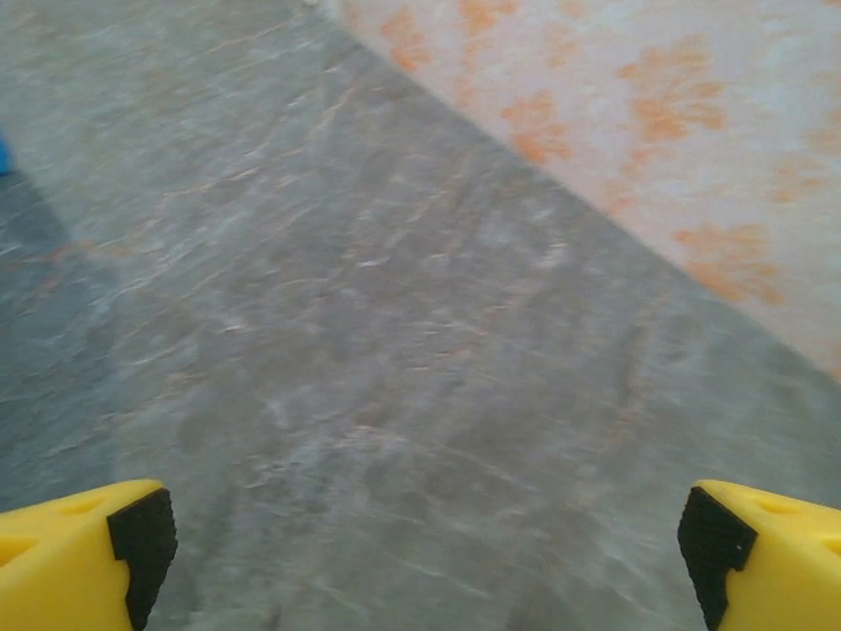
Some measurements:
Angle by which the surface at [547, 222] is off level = 0 deg
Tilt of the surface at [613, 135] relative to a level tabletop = 89 deg
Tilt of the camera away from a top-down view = 37 deg
